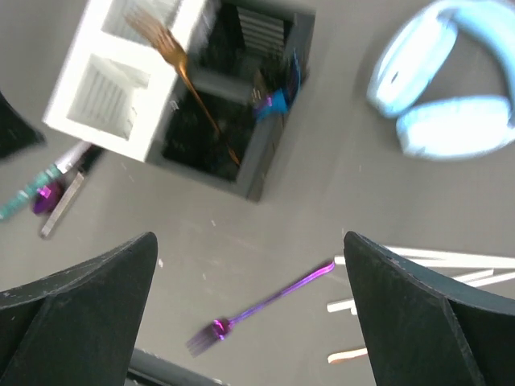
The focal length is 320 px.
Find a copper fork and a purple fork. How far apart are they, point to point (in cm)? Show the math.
Copper fork: at (158, 40), depth ≈ 26.1 cm
Purple fork: at (219, 329), depth ≈ 41.0 cm
Gap across the image ≈ 30.6 cm
Depth gap = 41.0 - 26.1 = 14.9 cm
Total distance = √(gap across the image² + depth gap²) = √(30.6² + 14.9²) = 34.0 cm
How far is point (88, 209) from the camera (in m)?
0.433
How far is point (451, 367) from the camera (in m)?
0.070
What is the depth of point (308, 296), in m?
0.406
